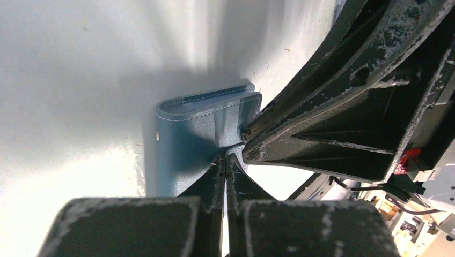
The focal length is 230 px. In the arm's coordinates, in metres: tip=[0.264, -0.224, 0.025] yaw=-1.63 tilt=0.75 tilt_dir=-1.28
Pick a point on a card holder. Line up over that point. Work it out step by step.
Card holder: at (193, 128)
Going straight down, the gripper lands at: (208, 143)
Offset right in the picture ≈ -0.020 m
Offset up in the picture ≈ 0.032 m
Picture right, in the arm's axes = (cos(yaw), sin(yaw)) = (cos(-1.63), sin(-1.63)) = (-0.059, -0.998)
Picture up, in the arm's axes = (-sin(yaw), cos(yaw)) = (0.998, -0.059)
Move = offset right × picture right + offset up × picture up = -0.020 × (-0.059, -0.998) + 0.032 × (0.998, -0.059) = (0.033, 0.018) m
New position = tip + move = (0.264, -0.224) + (0.033, 0.018) = (0.297, -0.206) m
Distance to move = √(0.033² + 0.018²) = 0.038 m
Lined up before moving (within 0.02 m)? 0.038 ≥ 0.02, so no
